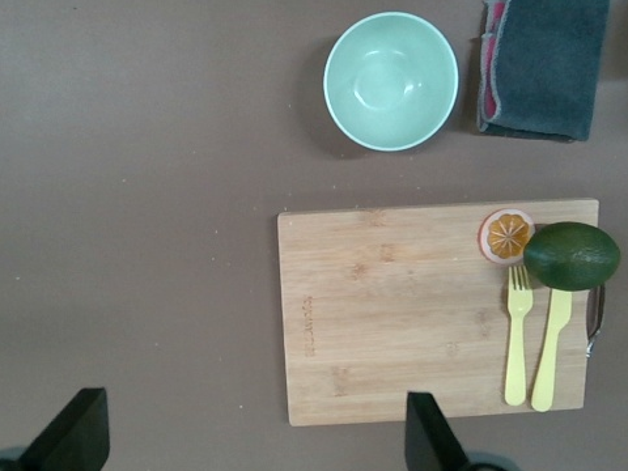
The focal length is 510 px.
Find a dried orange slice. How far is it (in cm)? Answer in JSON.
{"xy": [508, 229], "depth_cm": 51.0}
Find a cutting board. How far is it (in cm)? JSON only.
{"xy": [394, 301], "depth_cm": 52.9}
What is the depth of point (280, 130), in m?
0.507
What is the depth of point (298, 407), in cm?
55.4
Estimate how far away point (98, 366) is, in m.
0.555
